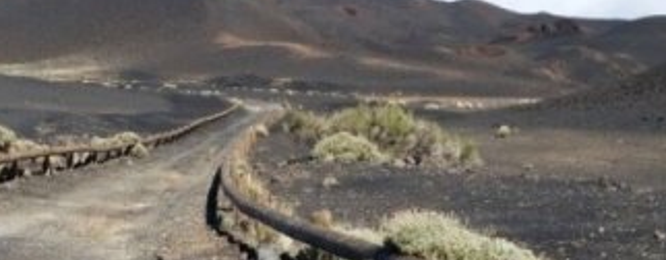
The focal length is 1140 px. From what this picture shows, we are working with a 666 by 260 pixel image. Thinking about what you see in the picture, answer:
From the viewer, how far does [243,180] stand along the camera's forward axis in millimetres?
17277

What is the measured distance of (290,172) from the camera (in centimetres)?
2729

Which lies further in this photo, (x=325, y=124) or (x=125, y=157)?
(x=325, y=124)

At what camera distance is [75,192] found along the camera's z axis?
2181 cm

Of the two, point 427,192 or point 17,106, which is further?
point 17,106

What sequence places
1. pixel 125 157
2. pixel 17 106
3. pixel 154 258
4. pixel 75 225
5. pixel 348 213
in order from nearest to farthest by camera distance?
pixel 154 258 < pixel 75 225 < pixel 348 213 < pixel 125 157 < pixel 17 106

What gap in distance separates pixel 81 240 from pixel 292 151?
22.0m

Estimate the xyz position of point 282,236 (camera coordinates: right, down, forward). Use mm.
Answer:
(-627, 1317, 14155)

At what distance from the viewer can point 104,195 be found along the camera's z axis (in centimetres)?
2170

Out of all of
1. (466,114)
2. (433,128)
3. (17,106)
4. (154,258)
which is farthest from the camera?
(466,114)

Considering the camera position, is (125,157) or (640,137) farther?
(640,137)

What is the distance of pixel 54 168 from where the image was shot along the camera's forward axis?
2660 cm

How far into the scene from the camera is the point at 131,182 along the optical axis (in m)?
25.0

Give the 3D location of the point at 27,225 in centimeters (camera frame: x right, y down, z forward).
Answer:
(-435, 137, 1596)

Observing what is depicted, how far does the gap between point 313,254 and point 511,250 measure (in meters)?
2.21

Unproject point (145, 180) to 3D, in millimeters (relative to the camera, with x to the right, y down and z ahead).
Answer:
(-4247, 1144, 25741)

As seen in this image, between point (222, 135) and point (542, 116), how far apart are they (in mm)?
20234

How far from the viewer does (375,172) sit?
26590mm

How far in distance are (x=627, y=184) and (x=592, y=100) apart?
119 feet

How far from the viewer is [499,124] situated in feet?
182

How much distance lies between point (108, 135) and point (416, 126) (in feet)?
35.7

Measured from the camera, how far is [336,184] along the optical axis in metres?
24.3

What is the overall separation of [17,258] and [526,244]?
7248mm
